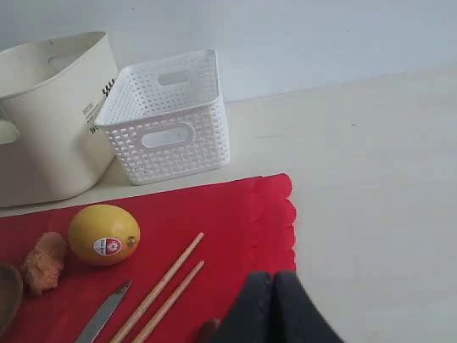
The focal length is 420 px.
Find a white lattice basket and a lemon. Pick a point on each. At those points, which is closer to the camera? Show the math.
White lattice basket: pixel (170, 117), depth ~ 46.8 cm
Lemon: pixel (104, 235), depth ~ 37.4 cm
Comparison: 37.4 < 46.8
Answer: lemon
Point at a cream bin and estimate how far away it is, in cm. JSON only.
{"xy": [51, 117], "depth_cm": 46.3}
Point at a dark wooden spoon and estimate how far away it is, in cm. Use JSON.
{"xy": [205, 328], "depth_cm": 32.2}
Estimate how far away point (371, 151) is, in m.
0.495
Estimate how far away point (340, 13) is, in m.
0.610
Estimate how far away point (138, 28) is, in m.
0.626
